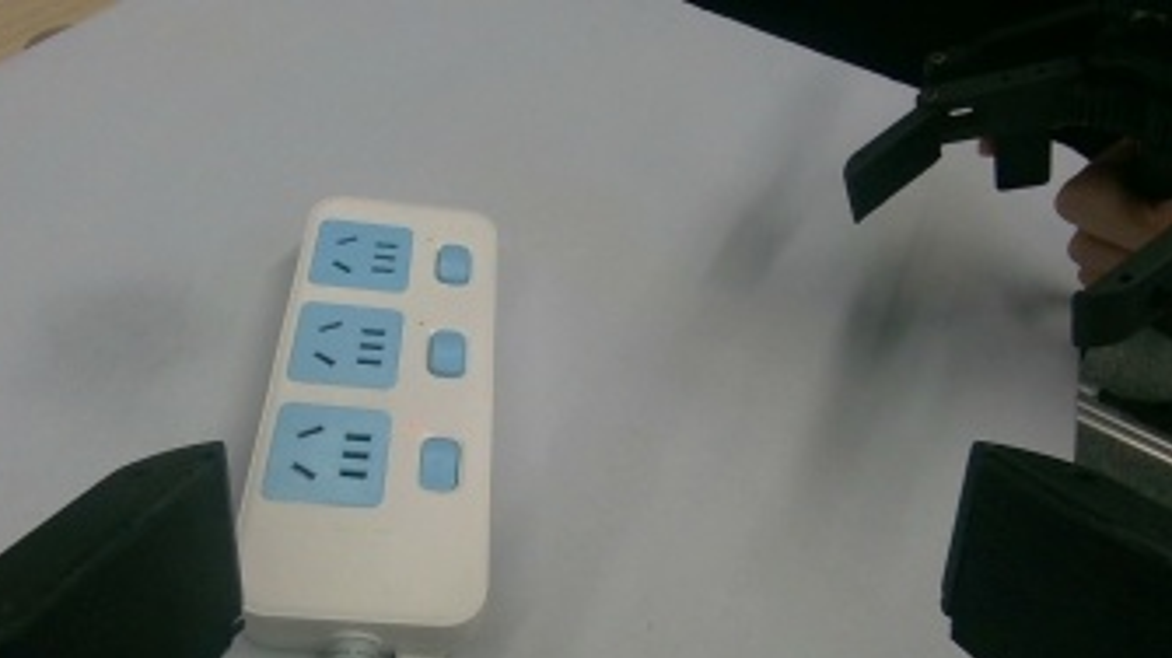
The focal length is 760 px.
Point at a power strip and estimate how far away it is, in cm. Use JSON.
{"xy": [365, 516], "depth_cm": 21.4}
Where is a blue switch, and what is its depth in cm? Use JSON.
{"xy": [442, 446], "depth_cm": 23.0}
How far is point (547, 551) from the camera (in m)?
0.248
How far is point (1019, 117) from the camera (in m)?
0.257
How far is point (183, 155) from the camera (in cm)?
32.7
